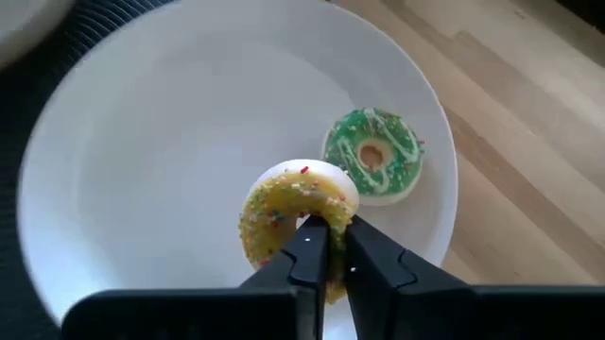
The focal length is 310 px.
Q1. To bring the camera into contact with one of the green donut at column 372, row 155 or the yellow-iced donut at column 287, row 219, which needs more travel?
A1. the green donut

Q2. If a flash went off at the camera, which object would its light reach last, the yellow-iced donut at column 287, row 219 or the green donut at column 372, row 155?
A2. the green donut

